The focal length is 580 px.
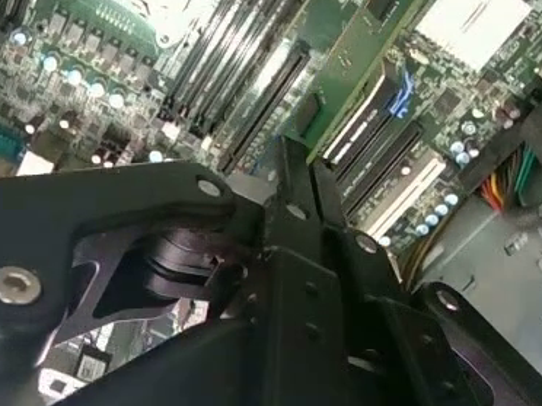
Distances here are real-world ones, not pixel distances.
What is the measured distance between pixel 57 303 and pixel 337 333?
0.040 metres

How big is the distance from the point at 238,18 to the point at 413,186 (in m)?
0.141

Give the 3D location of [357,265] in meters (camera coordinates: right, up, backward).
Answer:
(0.018, -0.013, -0.122)

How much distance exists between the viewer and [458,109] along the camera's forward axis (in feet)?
1.103

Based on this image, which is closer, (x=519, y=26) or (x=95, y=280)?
(x=95, y=280)

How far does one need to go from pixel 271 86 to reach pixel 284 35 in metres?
0.029

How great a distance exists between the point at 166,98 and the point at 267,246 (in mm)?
242

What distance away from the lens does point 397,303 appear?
10.4 cm

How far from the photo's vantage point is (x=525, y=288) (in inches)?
11.45

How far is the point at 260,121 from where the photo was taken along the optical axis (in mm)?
333

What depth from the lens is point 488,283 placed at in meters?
0.317

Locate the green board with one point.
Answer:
[353, 58]

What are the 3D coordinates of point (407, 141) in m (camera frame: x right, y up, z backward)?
(0.079, 0.036, -0.338)

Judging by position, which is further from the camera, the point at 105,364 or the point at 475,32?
the point at 475,32

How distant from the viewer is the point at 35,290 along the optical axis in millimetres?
72

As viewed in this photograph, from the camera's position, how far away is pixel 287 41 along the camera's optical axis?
31.6 cm

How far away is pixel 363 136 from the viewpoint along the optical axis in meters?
0.335

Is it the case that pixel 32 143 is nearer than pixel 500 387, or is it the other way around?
pixel 500 387
